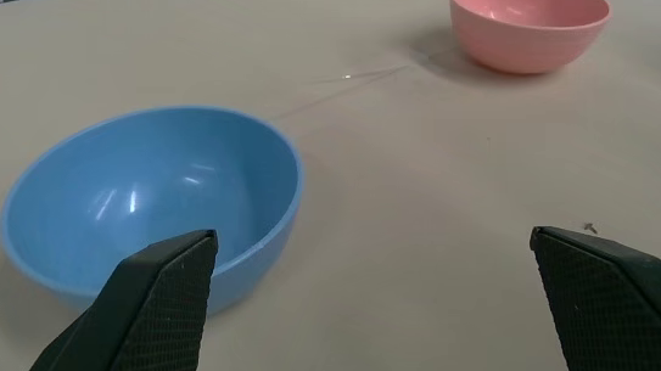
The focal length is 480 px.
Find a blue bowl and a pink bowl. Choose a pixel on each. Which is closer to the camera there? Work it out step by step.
Blue bowl: pixel (149, 176), depth: about 27.9 cm
Pink bowl: pixel (556, 12), depth: about 42.4 cm
Comparison: 27.9 < 42.4
Closer to the camera: blue bowl
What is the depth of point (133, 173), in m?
0.275
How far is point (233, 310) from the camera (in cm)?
23.4
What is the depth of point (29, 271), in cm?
18.8
